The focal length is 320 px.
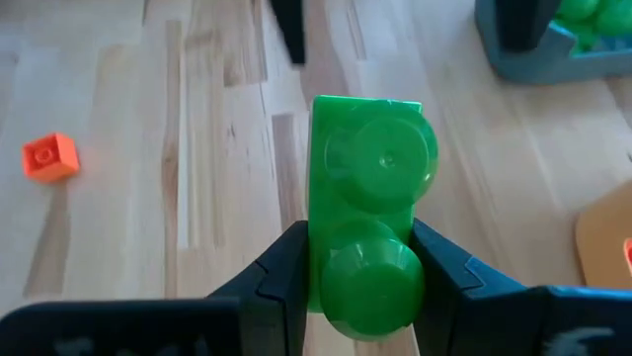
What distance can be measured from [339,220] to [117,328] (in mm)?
64

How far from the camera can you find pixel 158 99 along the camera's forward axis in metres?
0.32

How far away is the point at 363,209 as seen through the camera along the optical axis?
86 millimetres

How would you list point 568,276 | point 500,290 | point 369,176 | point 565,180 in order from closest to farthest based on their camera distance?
point 500,290
point 369,176
point 568,276
point 565,180

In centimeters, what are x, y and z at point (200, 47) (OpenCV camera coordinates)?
(-12.7, -13.8, 33.5)

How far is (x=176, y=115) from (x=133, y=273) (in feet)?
0.48

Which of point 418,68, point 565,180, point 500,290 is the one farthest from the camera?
point 418,68

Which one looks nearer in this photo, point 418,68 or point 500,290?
point 500,290

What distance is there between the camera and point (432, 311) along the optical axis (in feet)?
0.24

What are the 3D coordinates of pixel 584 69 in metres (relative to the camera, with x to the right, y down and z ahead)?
(0.232, -0.096, 0.280)

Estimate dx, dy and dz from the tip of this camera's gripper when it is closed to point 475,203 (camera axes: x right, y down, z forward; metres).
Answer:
(0.118, 0.002, 0.156)

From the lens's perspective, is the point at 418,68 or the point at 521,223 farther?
the point at 418,68

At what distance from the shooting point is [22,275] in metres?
0.26

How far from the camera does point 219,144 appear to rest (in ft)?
0.97

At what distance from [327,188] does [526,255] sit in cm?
23.0

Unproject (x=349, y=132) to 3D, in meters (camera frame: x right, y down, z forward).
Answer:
(0.007, -0.012, 0.082)

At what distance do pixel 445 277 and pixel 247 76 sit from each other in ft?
0.98

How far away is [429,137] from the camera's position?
0.268 ft

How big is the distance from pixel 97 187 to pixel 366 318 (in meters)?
0.30

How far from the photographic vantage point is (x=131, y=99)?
31.7 centimetres

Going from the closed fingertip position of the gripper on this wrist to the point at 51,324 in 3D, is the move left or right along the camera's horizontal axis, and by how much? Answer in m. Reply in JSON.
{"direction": "left", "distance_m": 0.042}

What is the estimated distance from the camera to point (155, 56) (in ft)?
1.10

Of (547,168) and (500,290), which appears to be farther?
(547,168)

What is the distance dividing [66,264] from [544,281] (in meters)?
0.38

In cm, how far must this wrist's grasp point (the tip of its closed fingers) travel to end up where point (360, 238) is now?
2.5

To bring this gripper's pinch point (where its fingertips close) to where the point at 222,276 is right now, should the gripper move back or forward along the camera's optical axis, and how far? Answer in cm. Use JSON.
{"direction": "forward", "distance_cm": 14.5}

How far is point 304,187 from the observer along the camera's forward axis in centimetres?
27.7
